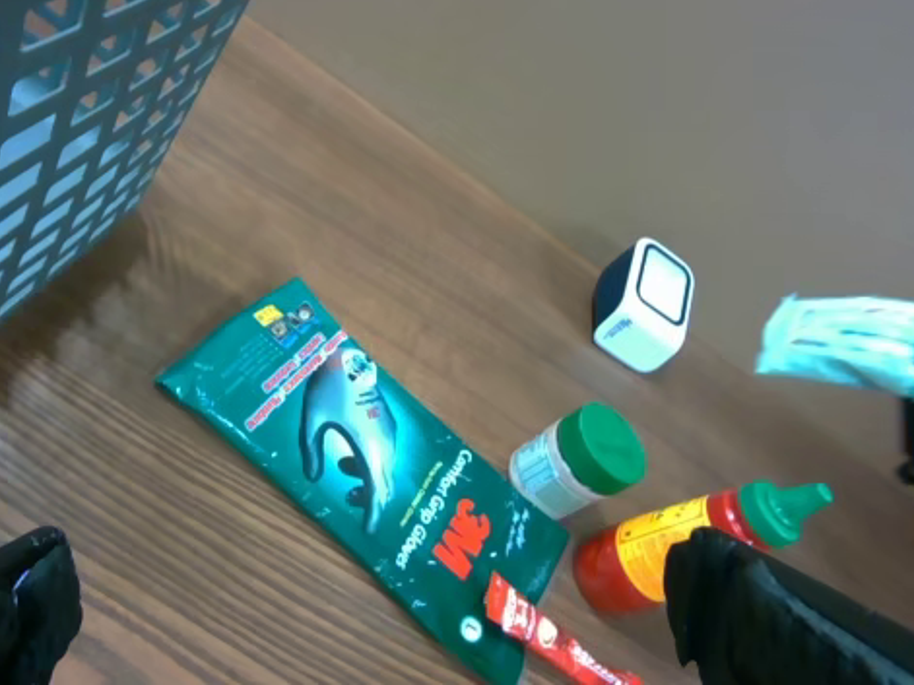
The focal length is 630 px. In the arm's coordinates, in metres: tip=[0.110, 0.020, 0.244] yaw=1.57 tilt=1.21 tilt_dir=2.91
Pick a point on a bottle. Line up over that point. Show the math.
Bottle: pixel (581, 462)
Spot straight below the gripper: below the image
Offset right in the image: about 0.276 m
Offset up in the image: about 0.179 m
Image right, in the arm's axes = (cos(yaw), sin(yaw)) = (cos(1.57), sin(1.57)) = (0.001, 1.000)
Image up, in the arm's axes = (-sin(yaw), cos(yaw)) = (-1.000, 0.001)
Move = offset right * image right + offset up * image up = 0.276 * (0.001, 1.000) + 0.179 * (-1.000, 0.001) = (-0.179, 0.276) m
Target = tip + move = (0.110, 0.020) + (-0.179, 0.276) = (-0.069, 0.296) m
Length of the move = sqrt((-0.179)^2 + 0.276^2) = 0.329 m
Lined up to begin with (within 0.02 m)? 0.329 >= 0.02, so no
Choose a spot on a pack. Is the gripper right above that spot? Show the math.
Pack: pixel (278, 381)
Spot straight below the gripper: below the image
Offset right in the image: about 0.065 m
Offset up in the image: about 0.205 m
Image right, in the arm's axes = (cos(yaw), sin(yaw)) = (cos(1.57), sin(1.57)) = (0.001, 1.000)
Image up, in the arm's axes = (-sin(yaw), cos(yaw)) = (-1.000, 0.001)
Move = offset right * image right + offset up * image up = 0.065 * (0.001, 1.000) + 0.205 * (-1.000, 0.001) = (-0.205, 0.065) m
Target = tip + move = (0.110, 0.020) + (-0.205, 0.065) = (-0.095, 0.085) m
Length of the move = sqrt((-0.205)^2 + 0.065^2) = 0.215 m
Lined up (within 0.02 m)? 0.215 >= 0.02, so no
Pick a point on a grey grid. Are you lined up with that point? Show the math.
Grey grid: pixel (111, 32)
Spot straight below the gripper: below the image
Offset right in the image: about -0.079 m
Offset up in the image: about 0.196 m
Image right, in the arm's axes = (cos(yaw), sin(yaw)) = (cos(1.57), sin(1.57)) = (0.001, 1.000)
Image up, in the arm's axes = (-sin(yaw), cos(yaw)) = (-1.000, 0.001)
Move = offset right * image right + offset up * image up = -0.079 * (0.001, 1.000) + 0.196 * (-1.000, 0.001) = (-0.196, -0.079) m
Target = tip + move = (0.110, 0.020) + (-0.196, -0.079) = (-0.086, -0.059) m
Length of the move = sqrt((-0.196)^2 + (-0.079)^2) = 0.211 m
Lined up (within 0.02 m)? 0.211 >= 0.02, so no
